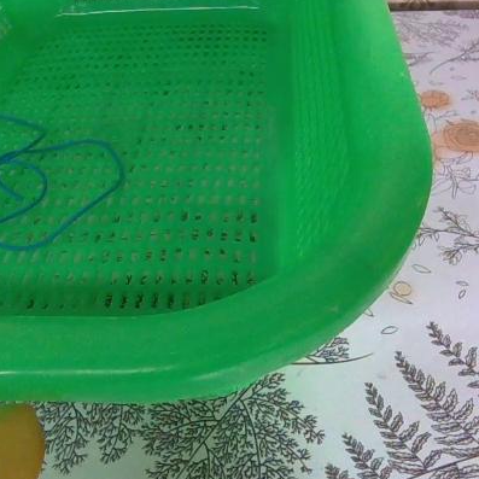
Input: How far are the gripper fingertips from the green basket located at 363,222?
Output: 1.7 in
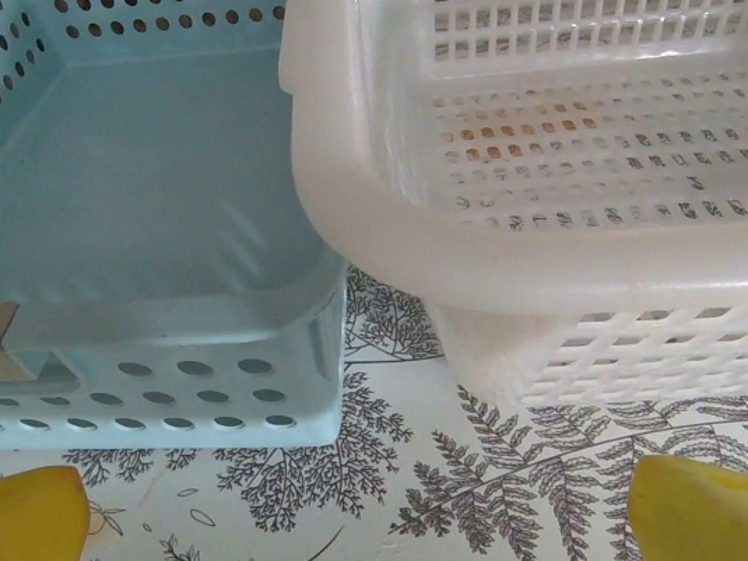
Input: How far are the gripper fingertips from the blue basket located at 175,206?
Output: 7.5 in
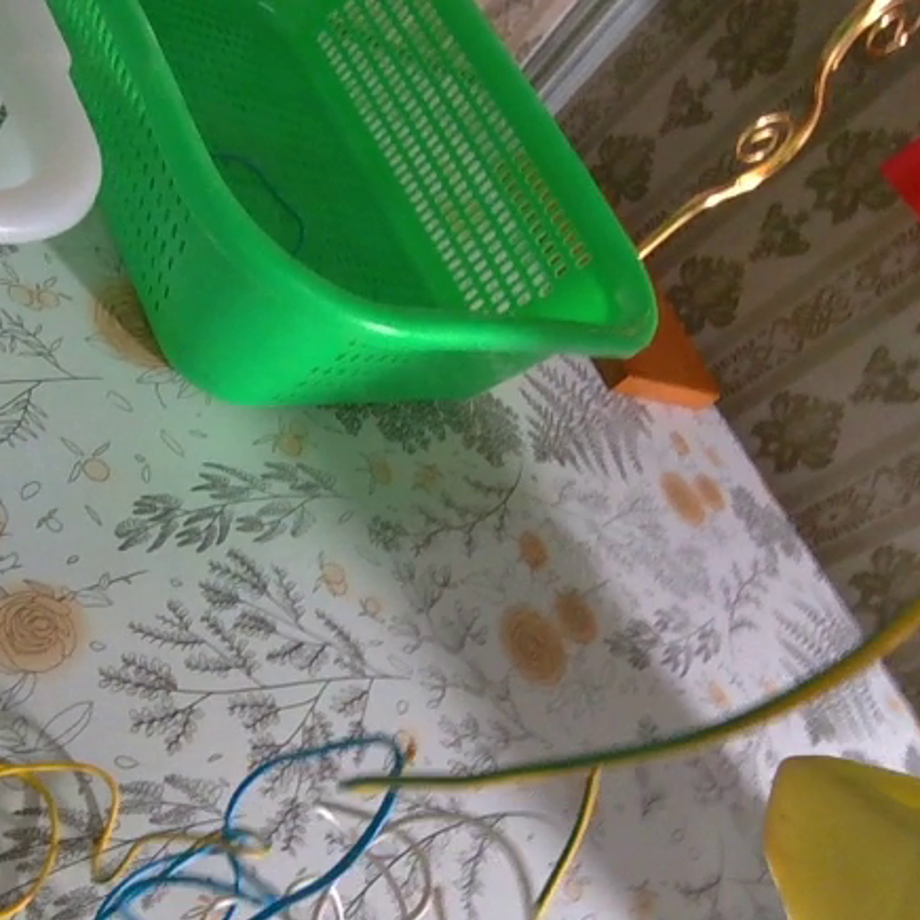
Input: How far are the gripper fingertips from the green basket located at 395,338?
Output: 7.5 in
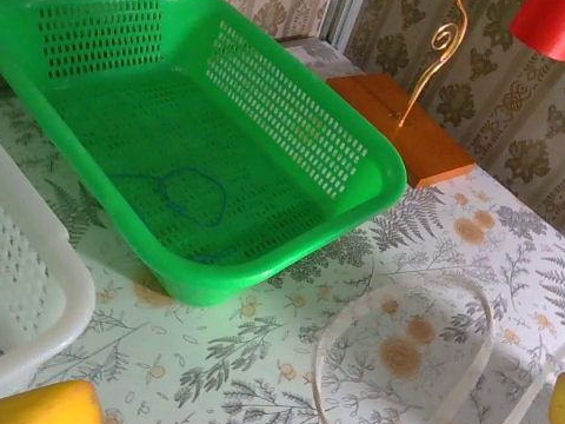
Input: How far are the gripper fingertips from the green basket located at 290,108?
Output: 17.4 in
